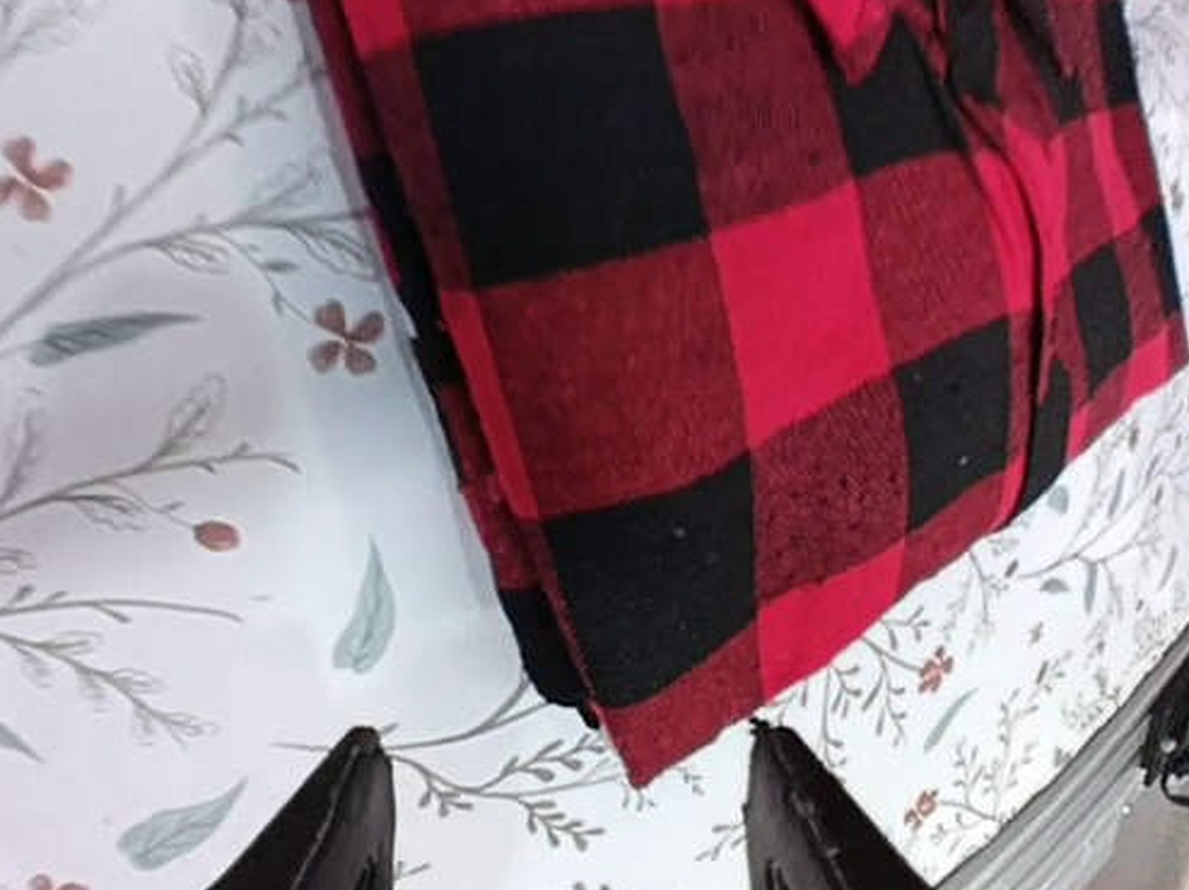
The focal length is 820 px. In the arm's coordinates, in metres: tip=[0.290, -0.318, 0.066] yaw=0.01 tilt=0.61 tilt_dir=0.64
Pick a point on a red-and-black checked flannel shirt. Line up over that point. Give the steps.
Red-and-black checked flannel shirt: pixel (734, 80)
Going straight down, the gripper lands at: (404, 590)
Gap right in the image ~ 0.043 m
Gap up in the image ~ 0.091 m
Image right, in the arm's axes = (cos(yaw), sin(yaw)) = (cos(0.01), sin(0.01)) = (1.000, 0.010)
Image up, in the arm's axes = (-sin(yaw), cos(yaw)) = (-0.010, 1.000)
Move = gap right * image right + gap up * image up = 0.043 * (1.000, 0.010) + 0.091 * (-0.010, 1.000) = (0.042, 0.091) m
Target = tip + move = (0.290, -0.318) + (0.042, 0.091) = (0.332, -0.227) m
Length of the move = sqrt(0.042**2 + 0.091**2) = 0.100 m
Lined up already (within 0.02 m)? 0.100 >= 0.02, so no
